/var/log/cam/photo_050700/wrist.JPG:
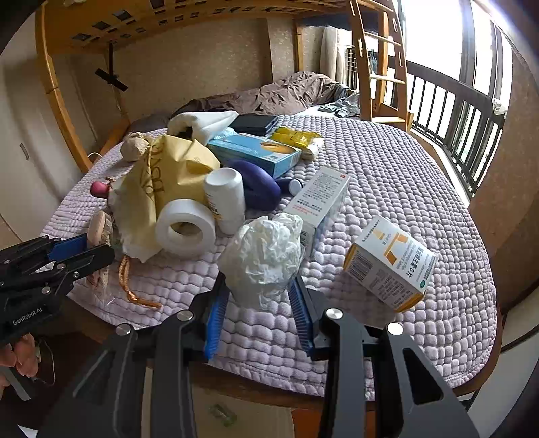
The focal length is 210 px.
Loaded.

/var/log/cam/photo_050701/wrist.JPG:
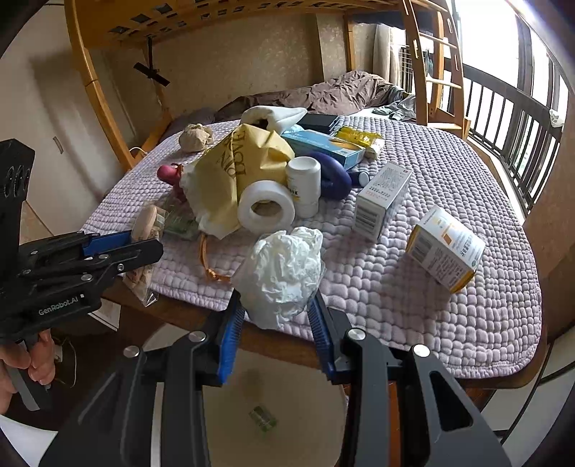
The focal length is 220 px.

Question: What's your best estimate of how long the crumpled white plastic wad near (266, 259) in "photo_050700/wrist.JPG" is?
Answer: About 0.052 m.

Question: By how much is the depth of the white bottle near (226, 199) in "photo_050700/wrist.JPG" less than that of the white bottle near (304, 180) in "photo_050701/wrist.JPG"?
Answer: 0.026 m.

